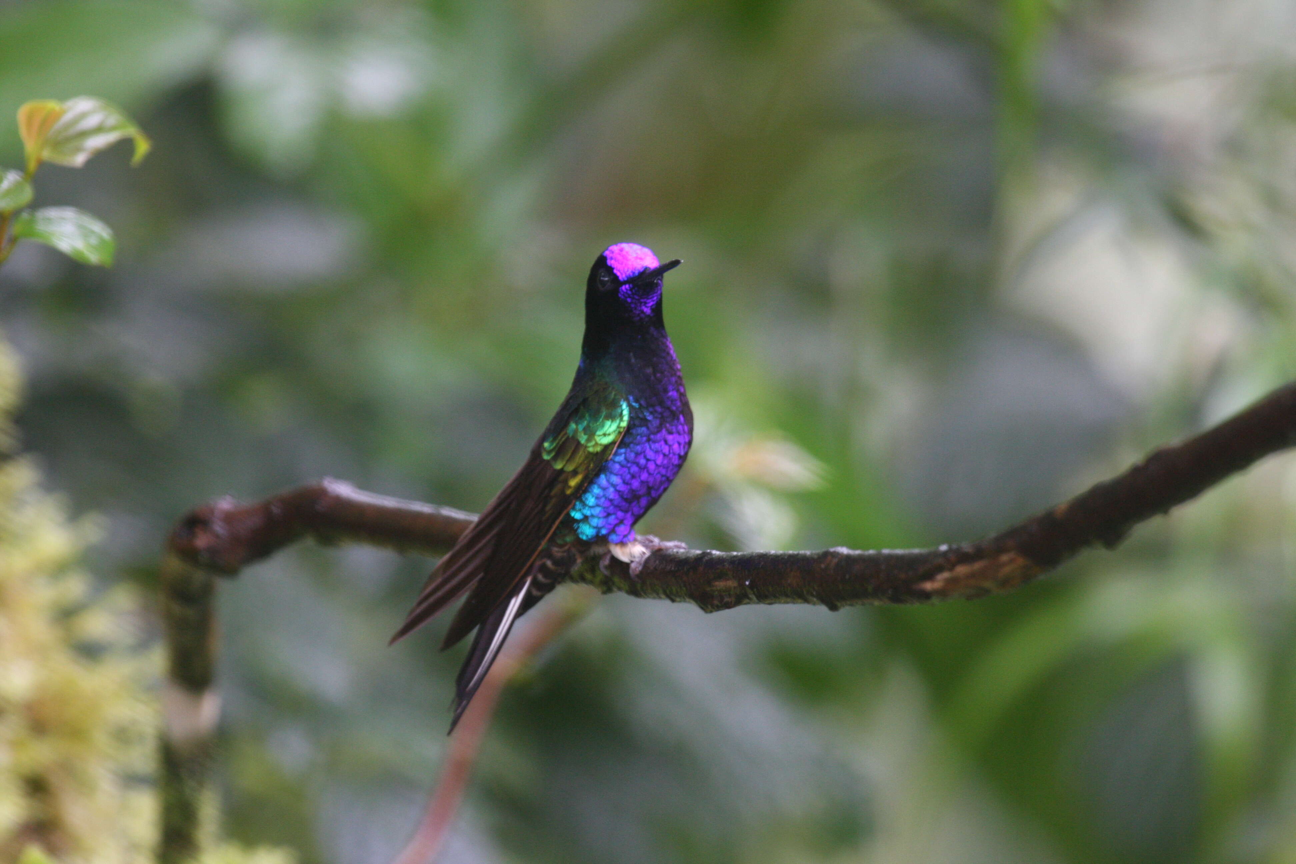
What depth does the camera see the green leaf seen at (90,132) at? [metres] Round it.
It's 0.33 metres away.
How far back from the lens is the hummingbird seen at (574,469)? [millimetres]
349 millimetres, roughly.
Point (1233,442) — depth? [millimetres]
Depth: 254 millimetres.
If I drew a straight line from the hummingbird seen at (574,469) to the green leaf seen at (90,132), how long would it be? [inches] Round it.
They're about 5 inches apart.
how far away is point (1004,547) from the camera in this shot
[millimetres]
The depth is 268 millimetres.
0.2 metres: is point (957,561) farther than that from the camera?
yes
